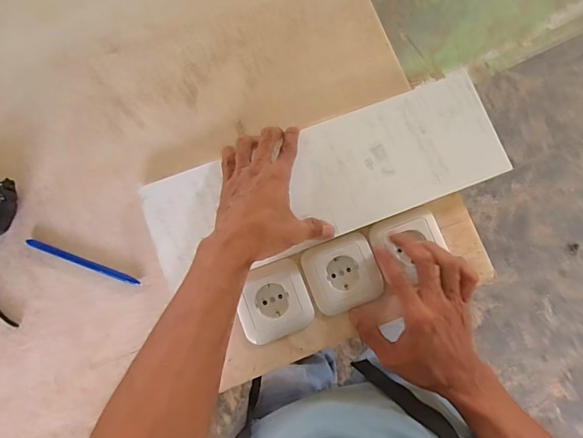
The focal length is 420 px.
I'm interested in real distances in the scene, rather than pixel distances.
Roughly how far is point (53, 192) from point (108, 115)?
109 mm

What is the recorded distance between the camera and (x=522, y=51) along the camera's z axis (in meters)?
1.36

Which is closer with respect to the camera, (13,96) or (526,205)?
(13,96)

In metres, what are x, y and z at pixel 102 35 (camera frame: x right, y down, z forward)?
(-0.232, -0.226, 0.511)

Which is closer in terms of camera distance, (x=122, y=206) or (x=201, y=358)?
(x=201, y=358)

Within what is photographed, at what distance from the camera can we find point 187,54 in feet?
1.69

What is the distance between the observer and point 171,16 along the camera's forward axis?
0.52 metres

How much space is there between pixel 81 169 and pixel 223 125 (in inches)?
6.75

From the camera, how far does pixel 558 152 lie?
1.31m

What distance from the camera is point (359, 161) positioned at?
1.595 ft

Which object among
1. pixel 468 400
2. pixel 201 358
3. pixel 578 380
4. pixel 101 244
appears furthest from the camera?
pixel 578 380

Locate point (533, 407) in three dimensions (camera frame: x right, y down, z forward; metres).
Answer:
(0.685, 0.530, 1.218)

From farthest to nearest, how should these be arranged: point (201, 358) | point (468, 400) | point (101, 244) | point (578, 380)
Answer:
point (578, 380) → point (101, 244) → point (468, 400) → point (201, 358)

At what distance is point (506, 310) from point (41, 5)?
4.329 feet

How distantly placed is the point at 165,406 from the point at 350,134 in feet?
1.12

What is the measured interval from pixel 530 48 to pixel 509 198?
0.52 m

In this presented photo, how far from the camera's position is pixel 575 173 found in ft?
4.26

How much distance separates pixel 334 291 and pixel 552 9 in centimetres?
145.3

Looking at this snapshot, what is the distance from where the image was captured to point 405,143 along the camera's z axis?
491mm

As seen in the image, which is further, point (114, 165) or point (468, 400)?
point (114, 165)

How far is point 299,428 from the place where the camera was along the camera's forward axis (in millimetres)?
423

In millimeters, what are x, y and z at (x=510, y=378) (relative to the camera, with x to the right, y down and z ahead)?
(627, 454, 1229)

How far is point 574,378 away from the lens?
4.052 feet
